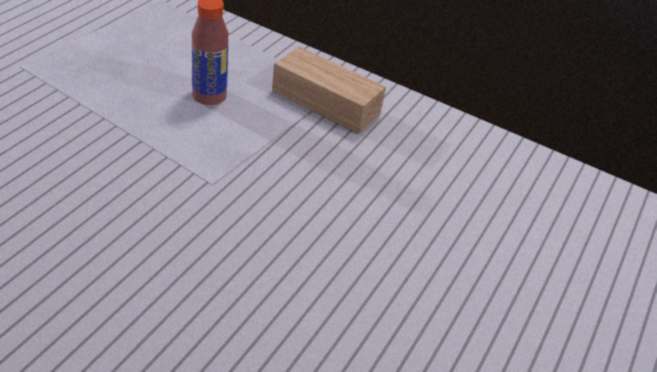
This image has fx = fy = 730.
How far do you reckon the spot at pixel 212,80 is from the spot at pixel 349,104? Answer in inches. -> 7 in
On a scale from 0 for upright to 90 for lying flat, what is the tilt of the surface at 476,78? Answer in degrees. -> 0°
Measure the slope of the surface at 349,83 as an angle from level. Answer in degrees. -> 0°
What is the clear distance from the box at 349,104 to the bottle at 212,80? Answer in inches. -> 2 in
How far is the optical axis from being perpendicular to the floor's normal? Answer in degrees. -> 42°
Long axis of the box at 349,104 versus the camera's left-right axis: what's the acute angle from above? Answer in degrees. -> 33°
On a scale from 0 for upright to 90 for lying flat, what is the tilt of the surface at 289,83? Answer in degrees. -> 0°
